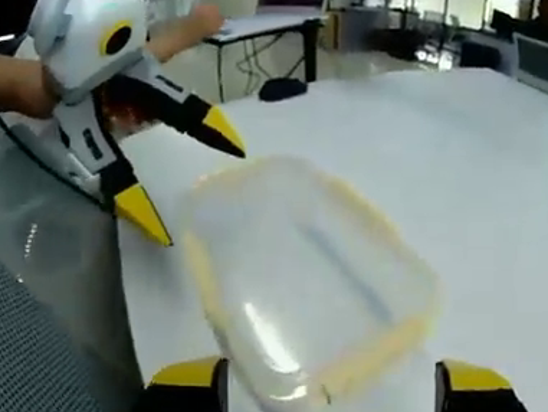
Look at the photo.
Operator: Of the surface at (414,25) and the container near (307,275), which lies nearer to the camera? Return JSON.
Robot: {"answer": "container near (307,275)"}
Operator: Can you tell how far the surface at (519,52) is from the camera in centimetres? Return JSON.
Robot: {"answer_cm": 144.7}
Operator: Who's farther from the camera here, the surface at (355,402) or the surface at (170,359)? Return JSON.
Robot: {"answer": "surface at (170,359)"}
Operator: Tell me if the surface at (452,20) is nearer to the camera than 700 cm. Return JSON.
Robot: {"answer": true}
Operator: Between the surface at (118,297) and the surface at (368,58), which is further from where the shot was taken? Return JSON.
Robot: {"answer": "surface at (368,58)"}
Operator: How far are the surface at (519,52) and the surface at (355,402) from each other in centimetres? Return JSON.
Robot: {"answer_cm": 245.7}
